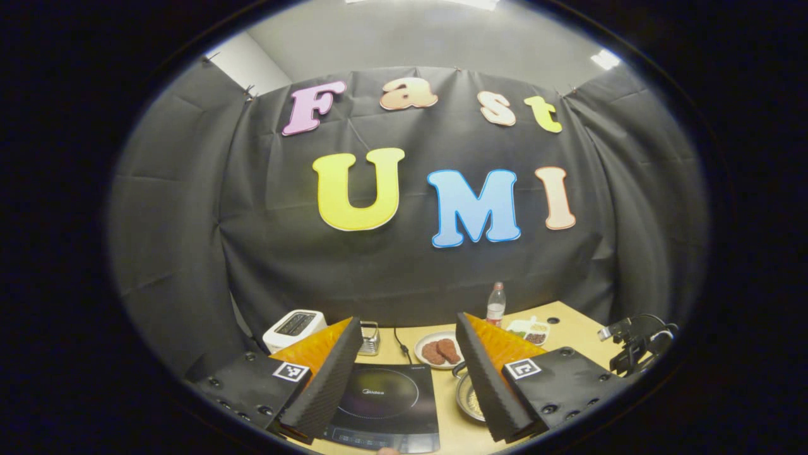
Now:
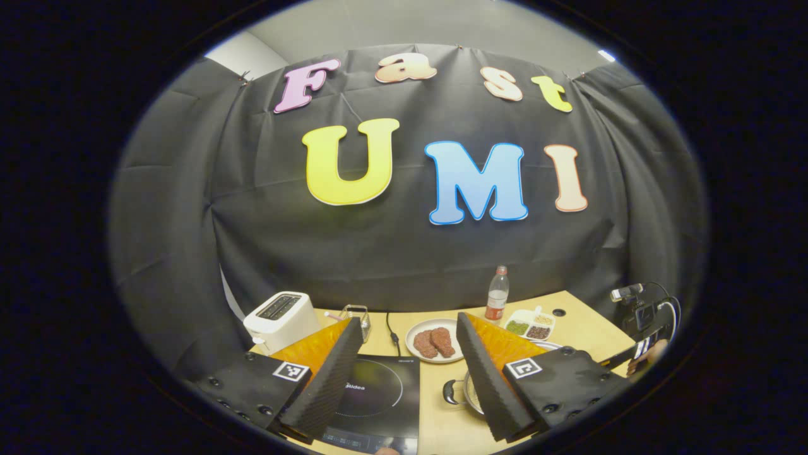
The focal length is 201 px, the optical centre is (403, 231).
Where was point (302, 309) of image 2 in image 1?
[318, 326]
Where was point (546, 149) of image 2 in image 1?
[537, 172]
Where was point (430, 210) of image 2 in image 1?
[433, 235]
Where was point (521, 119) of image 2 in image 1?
[514, 144]
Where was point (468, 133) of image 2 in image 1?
[466, 161]
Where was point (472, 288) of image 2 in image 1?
[472, 303]
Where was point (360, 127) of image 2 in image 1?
[368, 156]
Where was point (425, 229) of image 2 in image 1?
[428, 252]
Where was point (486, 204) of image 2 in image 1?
[483, 227]
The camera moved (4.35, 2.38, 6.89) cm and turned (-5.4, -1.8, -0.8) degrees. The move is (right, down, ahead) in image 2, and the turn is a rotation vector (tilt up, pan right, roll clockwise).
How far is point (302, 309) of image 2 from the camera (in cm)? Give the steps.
In image 1: (318, 326)
Lens distortion: too large to triangulate
Estimated depth ≈ 50.8 cm
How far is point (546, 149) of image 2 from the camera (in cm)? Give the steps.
In image 1: (537, 172)
Lens distortion: too large to triangulate
Estimated depth ≈ 58.0 cm
